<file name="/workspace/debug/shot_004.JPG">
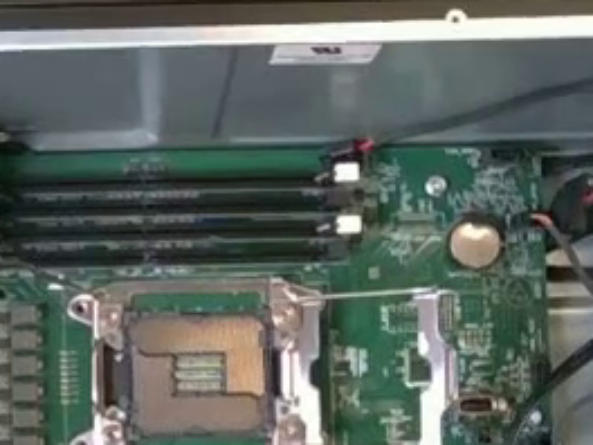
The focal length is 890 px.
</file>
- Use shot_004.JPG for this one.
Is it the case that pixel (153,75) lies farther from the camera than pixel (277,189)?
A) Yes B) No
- B)
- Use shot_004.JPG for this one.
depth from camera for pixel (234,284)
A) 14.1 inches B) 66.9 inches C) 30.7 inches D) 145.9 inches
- A)
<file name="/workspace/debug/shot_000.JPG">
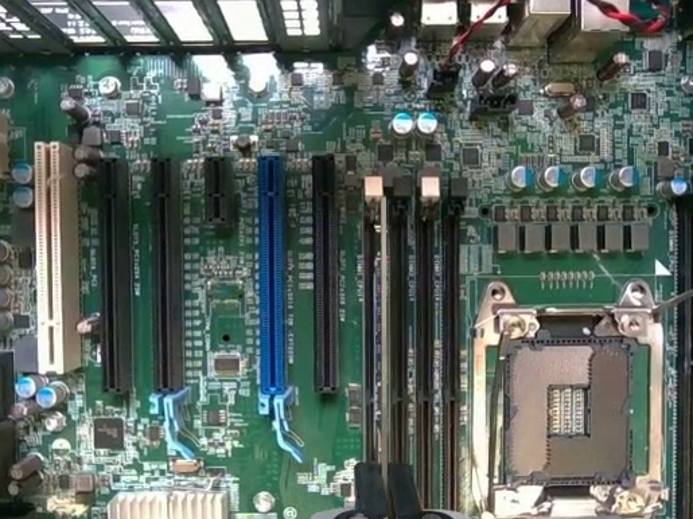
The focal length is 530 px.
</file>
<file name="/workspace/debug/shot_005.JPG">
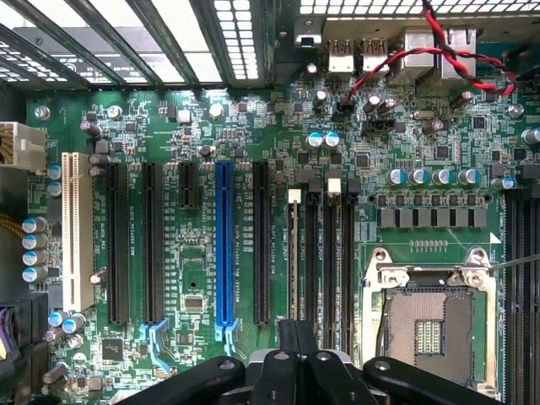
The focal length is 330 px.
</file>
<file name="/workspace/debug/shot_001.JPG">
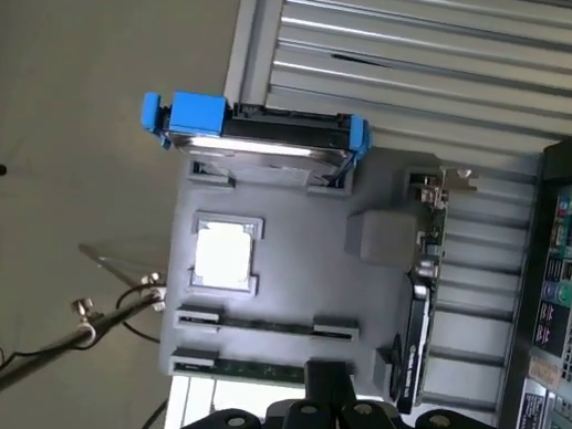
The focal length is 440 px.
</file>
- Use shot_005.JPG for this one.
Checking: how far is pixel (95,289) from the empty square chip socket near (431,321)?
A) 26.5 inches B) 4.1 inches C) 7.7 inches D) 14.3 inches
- C)
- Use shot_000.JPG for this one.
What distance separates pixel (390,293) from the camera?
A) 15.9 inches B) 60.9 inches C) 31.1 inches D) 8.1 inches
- D)
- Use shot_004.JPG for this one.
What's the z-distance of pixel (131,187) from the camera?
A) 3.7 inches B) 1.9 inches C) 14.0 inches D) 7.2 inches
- C)
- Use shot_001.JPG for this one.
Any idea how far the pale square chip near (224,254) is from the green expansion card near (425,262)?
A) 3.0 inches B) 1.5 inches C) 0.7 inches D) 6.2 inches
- D)
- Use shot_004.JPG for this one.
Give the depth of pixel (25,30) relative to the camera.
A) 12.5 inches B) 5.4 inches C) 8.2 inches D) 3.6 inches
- C)
